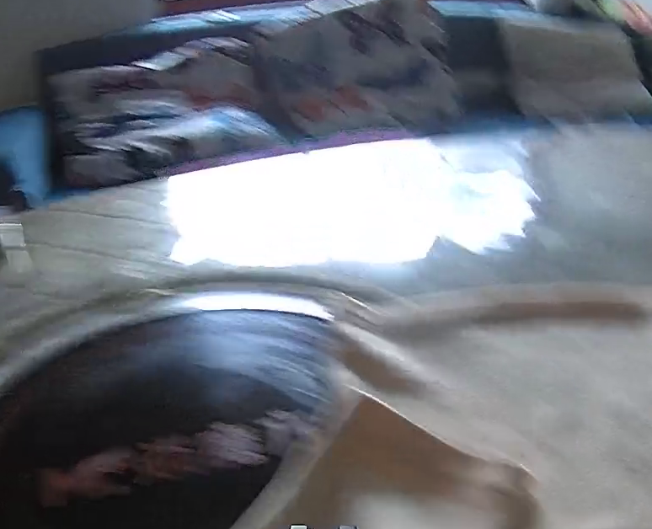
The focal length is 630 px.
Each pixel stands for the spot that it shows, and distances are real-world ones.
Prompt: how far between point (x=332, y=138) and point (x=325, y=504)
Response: ~1.70 metres

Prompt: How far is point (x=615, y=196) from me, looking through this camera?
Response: ~0.48 metres

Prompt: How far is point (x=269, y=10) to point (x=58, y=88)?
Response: ~0.75 metres

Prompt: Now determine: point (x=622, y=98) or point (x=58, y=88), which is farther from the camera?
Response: Point (x=622, y=98)

